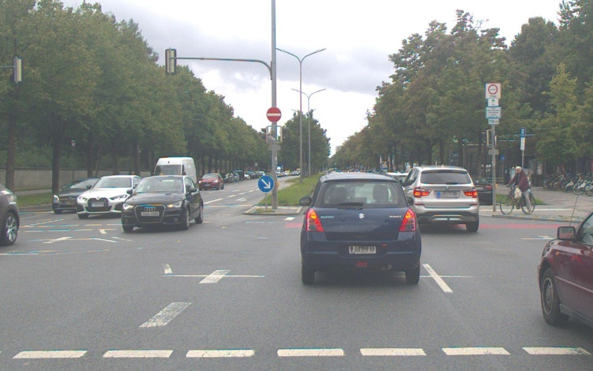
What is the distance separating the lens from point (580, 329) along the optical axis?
7.00 m

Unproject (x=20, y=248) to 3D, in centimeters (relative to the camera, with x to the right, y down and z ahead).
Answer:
(-589, 128, 1657)

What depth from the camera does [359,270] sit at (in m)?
9.55

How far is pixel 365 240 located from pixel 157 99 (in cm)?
6059

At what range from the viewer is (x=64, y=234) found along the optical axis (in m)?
19.8

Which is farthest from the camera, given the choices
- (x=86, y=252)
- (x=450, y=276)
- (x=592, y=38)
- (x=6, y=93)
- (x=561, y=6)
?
(x=561, y=6)

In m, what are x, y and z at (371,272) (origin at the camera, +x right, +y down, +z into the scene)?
(1.02, 1.12, 10.10)

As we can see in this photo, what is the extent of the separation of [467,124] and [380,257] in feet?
112

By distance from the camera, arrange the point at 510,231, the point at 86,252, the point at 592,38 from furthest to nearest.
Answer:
the point at 592,38, the point at 510,231, the point at 86,252

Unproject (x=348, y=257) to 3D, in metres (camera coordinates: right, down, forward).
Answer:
(0.67, 0.88, 9.70)

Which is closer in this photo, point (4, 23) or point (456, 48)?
point (4, 23)

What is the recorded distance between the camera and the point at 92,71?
4466 cm

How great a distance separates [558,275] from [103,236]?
13630 millimetres

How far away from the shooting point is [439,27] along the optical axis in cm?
5778

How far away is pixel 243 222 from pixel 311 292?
12702 mm

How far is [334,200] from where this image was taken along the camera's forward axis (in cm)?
1090

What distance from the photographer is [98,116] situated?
4857cm

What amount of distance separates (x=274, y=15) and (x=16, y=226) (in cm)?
1530

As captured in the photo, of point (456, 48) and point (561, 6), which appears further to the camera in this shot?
point (561, 6)

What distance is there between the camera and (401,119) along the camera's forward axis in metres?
62.8

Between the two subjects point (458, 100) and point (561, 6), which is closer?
point (458, 100)

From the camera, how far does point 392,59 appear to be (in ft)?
214

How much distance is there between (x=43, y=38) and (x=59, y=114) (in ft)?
14.6
